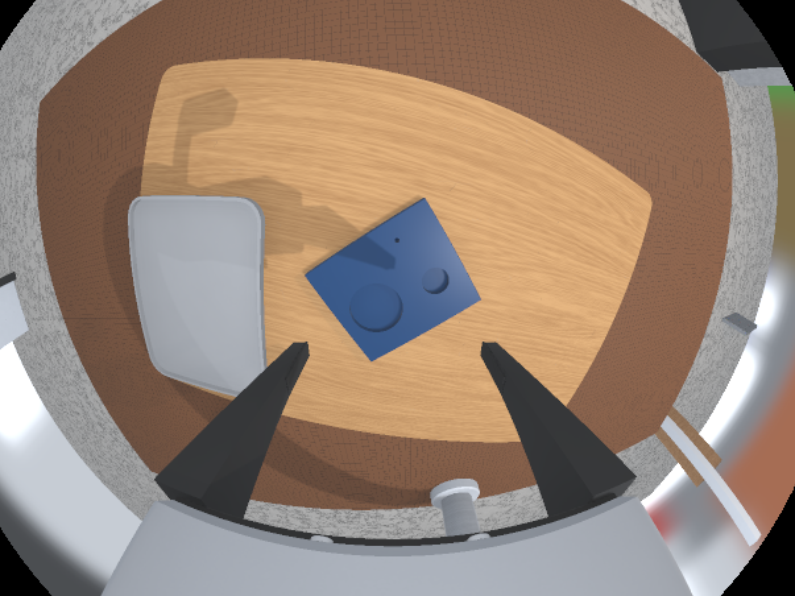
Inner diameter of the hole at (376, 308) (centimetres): 5.2
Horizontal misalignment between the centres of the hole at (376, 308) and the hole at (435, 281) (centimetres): 6.3
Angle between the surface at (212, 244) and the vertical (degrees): 90
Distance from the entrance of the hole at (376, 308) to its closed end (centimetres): 0.6
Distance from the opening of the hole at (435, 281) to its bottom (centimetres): 0.8
